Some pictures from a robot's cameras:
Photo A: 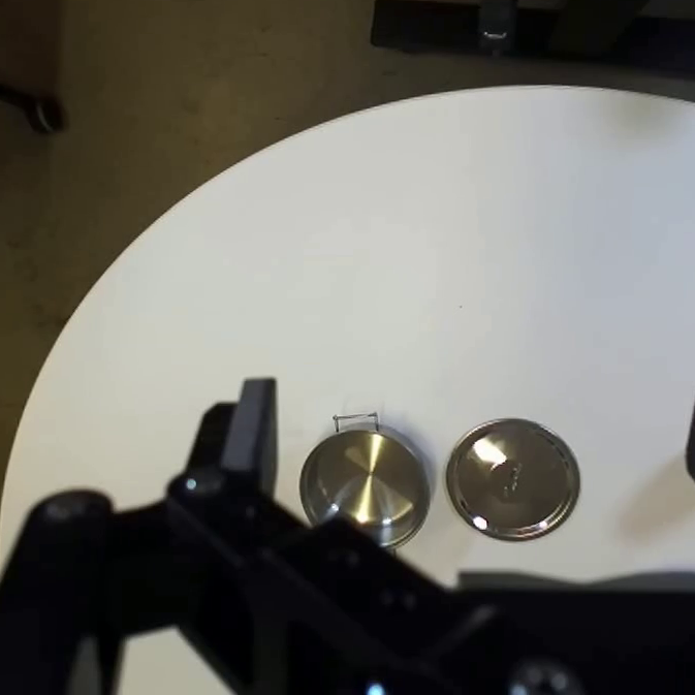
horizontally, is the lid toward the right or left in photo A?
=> right
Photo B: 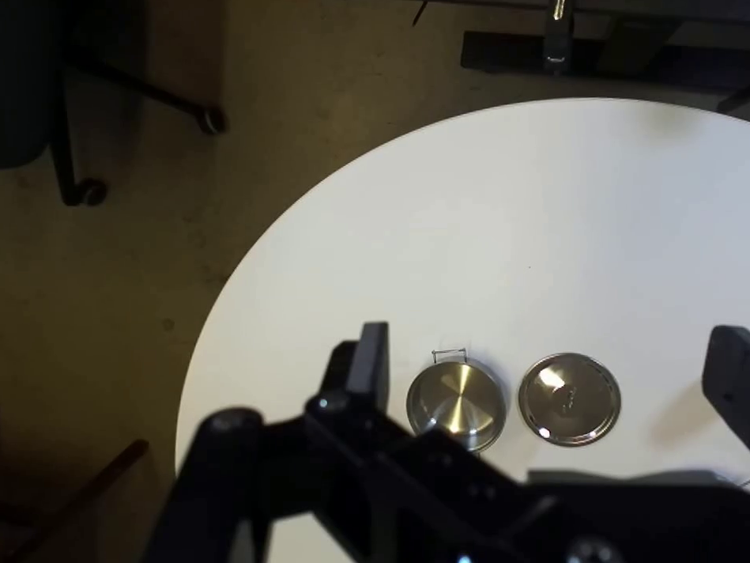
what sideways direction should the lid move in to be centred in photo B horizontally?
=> left
